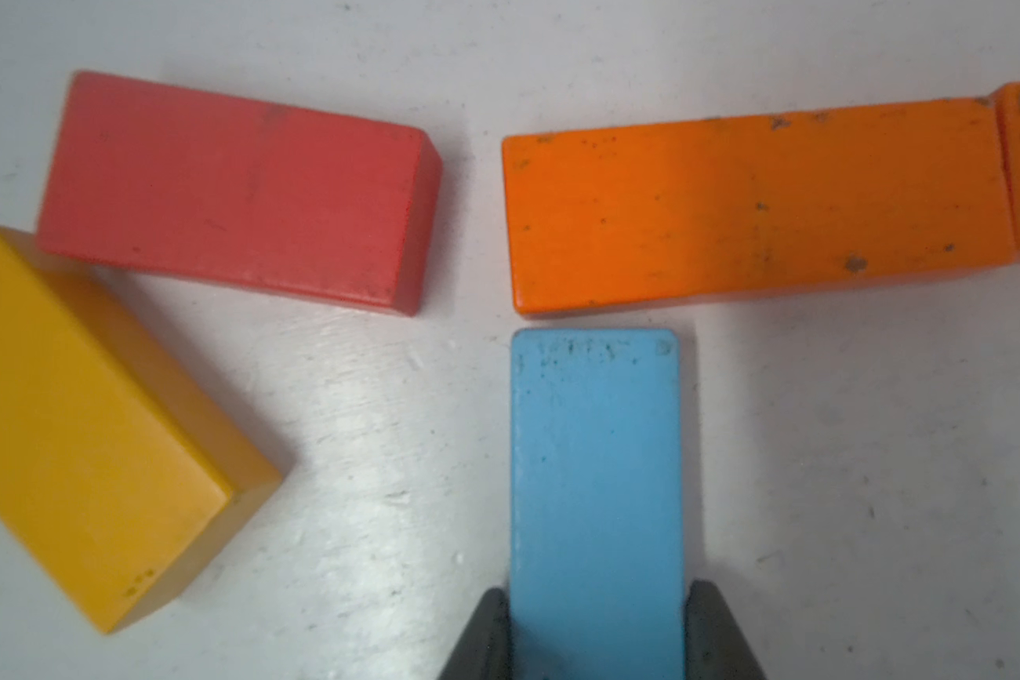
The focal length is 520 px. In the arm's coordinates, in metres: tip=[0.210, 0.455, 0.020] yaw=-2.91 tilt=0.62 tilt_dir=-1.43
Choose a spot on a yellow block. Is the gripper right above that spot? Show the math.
Yellow block: at (53, 415)
Going straight down, the gripper lands at: (588, 621)
Gap right in the picture ≈ -0.089 m
Gap up in the picture ≈ 0.034 m
Picture right, in the arm's axes = (cos(yaw), sin(yaw)) = (cos(-2.91), sin(-2.91)) = (-0.973, -0.230)
Picture up, in the arm's axes = (-sin(yaw), cos(yaw)) = (0.230, -0.973)
Move = gap right · picture right + gap up · picture up = -0.089 · (-0.973, -0.230) + 0.034 · (0.230, -0.973) = (0.094, -0.013) m
Target = tip + move = (0.210, 0.455) + (0.094, -0.013) = (0.304, 0.442) m
Length of the move = √(0.094² + (-0.013)²) = 0.095 m
Lined up (within 0.02 m)? 0.095 ≥ 0.02, so no
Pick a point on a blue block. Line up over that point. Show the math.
Blue block: at (595, 464)
Going straight down, the gripper lands at: (588, 621)
Gap right in the picture ≈ -0.001 m
Gap up in the picture ≈ 0.027 m
Picture right, in the arm's axes = (cos(yaw), sin(yaw)) = (cos(-2.91), sin(-2.91)) = (-0.973, -0.230)
Picture up, in the arm's axes = (-sin(yaw), cos(yaw)) = (0.230, -0.973)
Move = gap right · picture right + gap up · picture up = -0.001 · (-0.973, -0.230) + 0.027 · (0.230, -0.973) = (0.007, -0.026) m
Target = tip + move = (0.210, 0.455) + (0.007, -0.026) = (0.217, 0.429) m
Length of the move = √(0.007² + (-0.026)²) = 0.027 m
Lined up before the move (within 0.02 m)? 0.027 ≥ 0.02, so no
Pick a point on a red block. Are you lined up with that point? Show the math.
Red block: at (237, 192)
Going straight down, the gripper lands at: (588, 621)
Gap right in the picture ≈ -0.062 m
Gap up in the picture ≈ 0.069 m
Picture right, in the arm's axes = (cos(yaw), sin(yaw)) = (cos(-2.91), sin(-2.91)) = (-0.973, -0.230)
Picture up, in the arm's axes = (-sin(yaw), cos(yaw)) = (0.230, -0.973)
Move = gap right · picture right + gap up · picture up = -0.062 · (-0.973, -0.230) + 0.069 · (0.230, -0.973) = (0.076, -0.053) m
Target = tip + move = (0.210, 0.455) + (0.076, -0.053) = (0.286, 0.402) m
Length of the move = √(0.076² + (-0.053)²) = 0.093 m
Lined up (within 0.02 m)? 0.093 ≥ 0.02, so no
